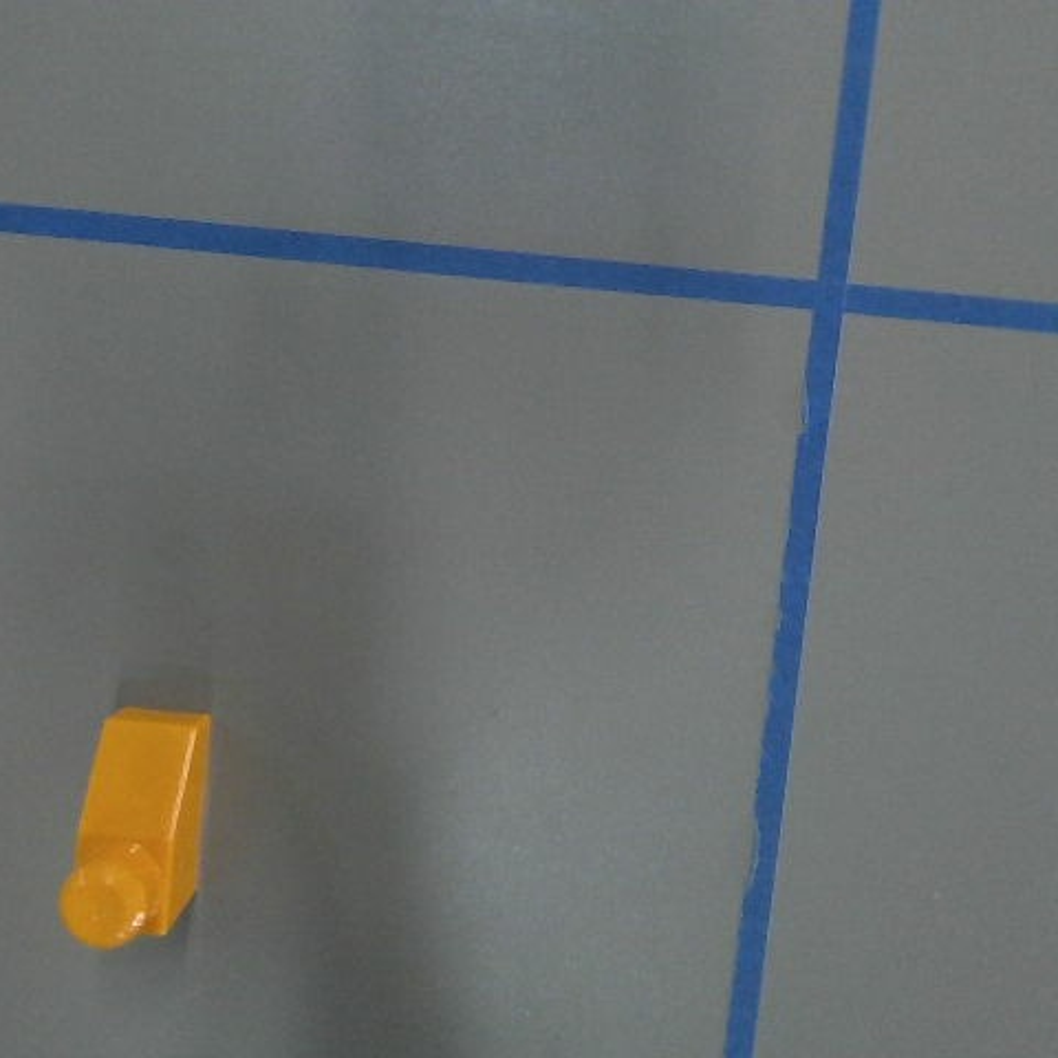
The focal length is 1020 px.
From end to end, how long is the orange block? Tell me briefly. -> My estimate is 7.3cm.
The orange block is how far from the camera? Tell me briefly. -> 30.8cm.
